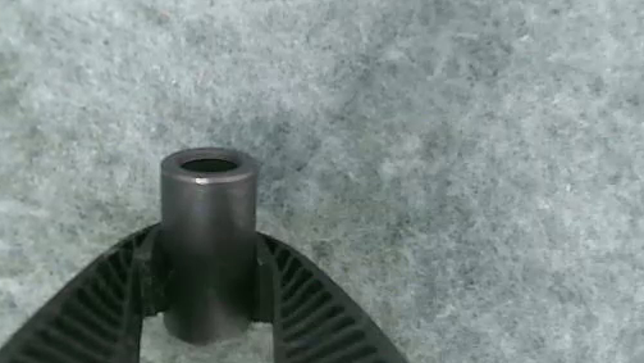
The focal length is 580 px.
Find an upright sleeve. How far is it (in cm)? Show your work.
Location: (208, 212)
Edges: (209, 148), (209, 343)
Span in the image = 343 - 148 = 195 px
True span ~ 3.9 cm
Distance from the camera = focal length * true span / span in the image = 580 * 3.9 / 195 = 11.6 cm
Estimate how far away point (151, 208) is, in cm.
13.5
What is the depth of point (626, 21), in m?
0.159
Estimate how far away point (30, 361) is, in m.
0.086
